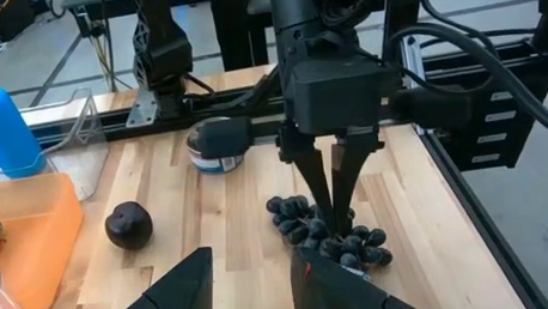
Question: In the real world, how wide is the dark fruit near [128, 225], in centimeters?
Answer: Around 5.7cm

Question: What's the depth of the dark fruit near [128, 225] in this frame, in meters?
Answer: Around 0.463m

